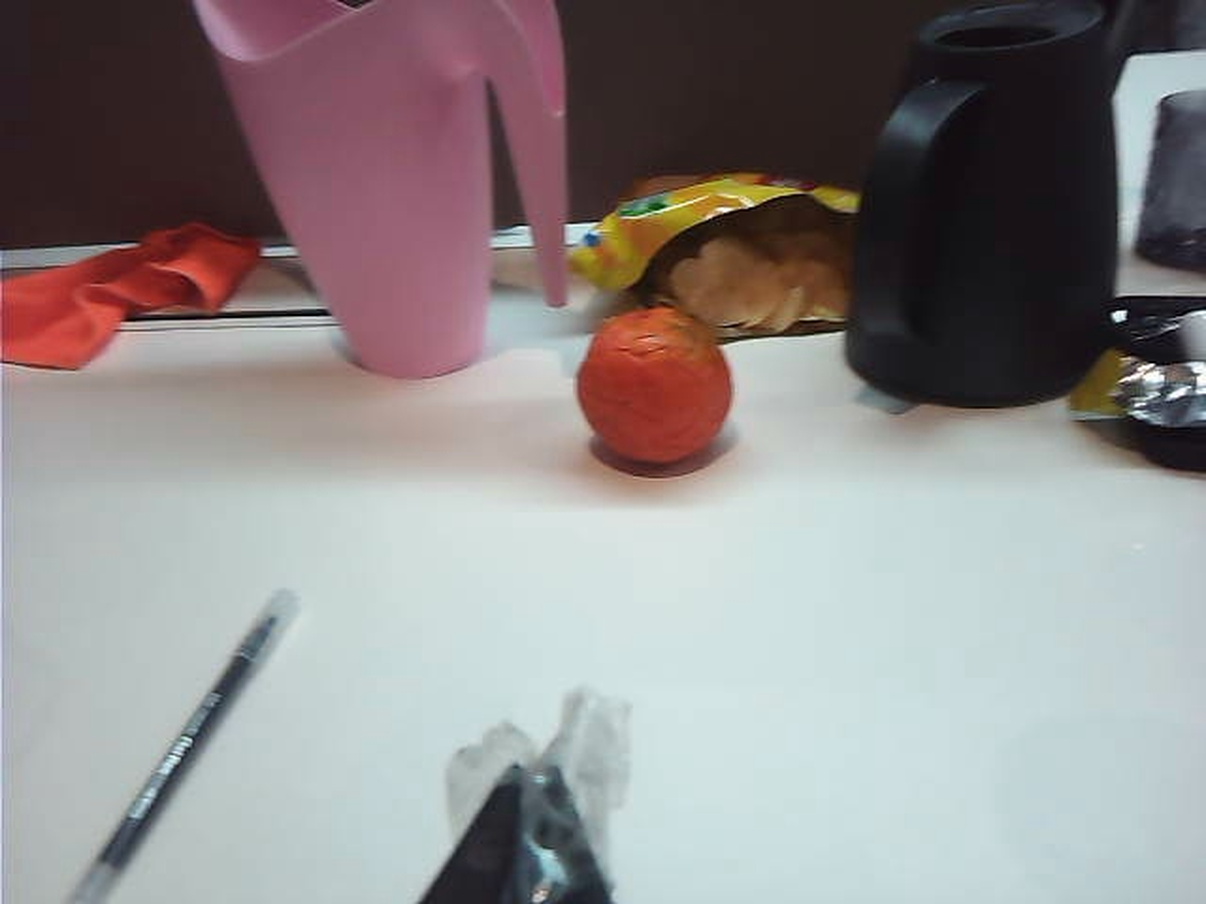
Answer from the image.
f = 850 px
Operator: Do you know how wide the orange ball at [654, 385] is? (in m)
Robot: The span of the orange ball at [654, 385] from edge to edge is 0.072m.
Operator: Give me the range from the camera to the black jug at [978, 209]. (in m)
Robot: The z-distance from the camera to the black jug at [978, 209] is 0.385m.
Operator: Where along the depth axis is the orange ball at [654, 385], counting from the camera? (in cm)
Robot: The range from the camera to the orange ball at [654, 385] is 37.4cm.
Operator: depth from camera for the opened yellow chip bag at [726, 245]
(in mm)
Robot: In camera coordinates, the opened yellow chip bag at [726, 245] has a depth of 543mm.
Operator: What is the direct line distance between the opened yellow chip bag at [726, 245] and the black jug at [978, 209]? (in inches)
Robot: Going straight from the opened yellow chip bag at [726, 245] to the black jug at [978, 209] covers 7.3in.
